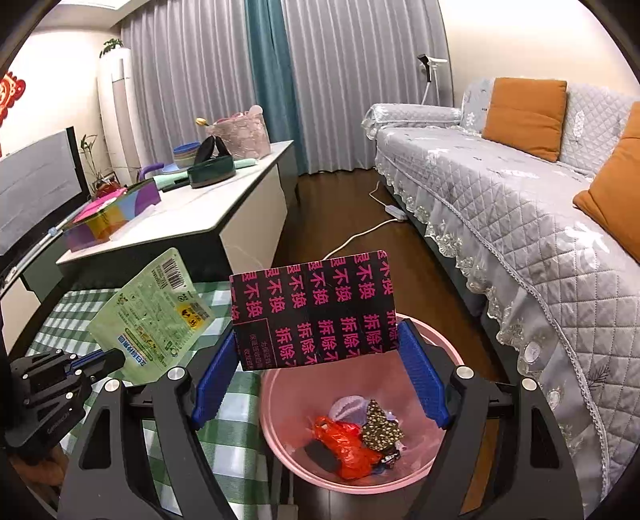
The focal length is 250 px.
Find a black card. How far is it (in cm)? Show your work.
Location: (314, 310)
Endpoints: (305, 263), (322, 362)
Size in pixels = √((322 - 305)² + (362 - 263)²) = 100 px
Physical size ≈ 4.8 cm
Distance from the camera = focal length × physical size / size in pixels = 250 × 4.8 / 100 = 12.0 cm
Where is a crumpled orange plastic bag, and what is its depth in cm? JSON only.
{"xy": [344, 444], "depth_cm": 31.3}
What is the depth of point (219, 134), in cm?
75.4
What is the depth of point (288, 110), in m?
1.755
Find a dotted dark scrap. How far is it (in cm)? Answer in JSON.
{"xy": [382, 426], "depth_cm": 35.3}
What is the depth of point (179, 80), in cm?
149.4
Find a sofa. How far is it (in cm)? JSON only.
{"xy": [520, 208], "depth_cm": 32.4}
